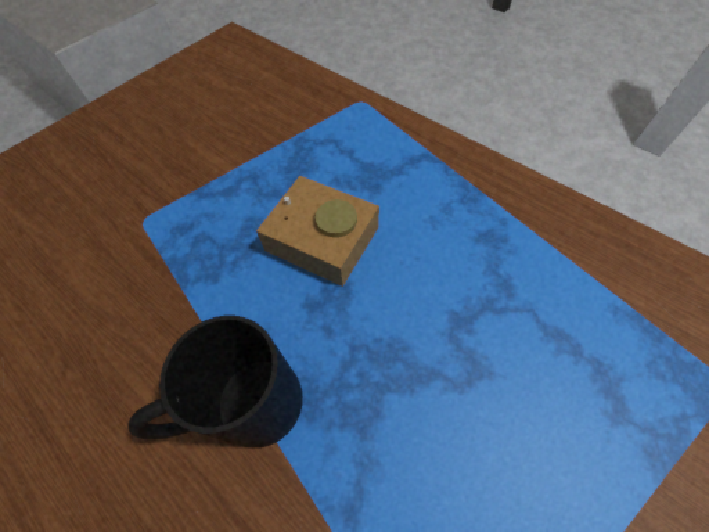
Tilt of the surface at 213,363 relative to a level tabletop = 90 deg
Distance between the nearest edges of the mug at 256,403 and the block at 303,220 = 3 inches
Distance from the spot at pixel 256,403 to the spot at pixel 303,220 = 7 inches
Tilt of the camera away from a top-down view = 30 deg
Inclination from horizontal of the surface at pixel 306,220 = 0 deg
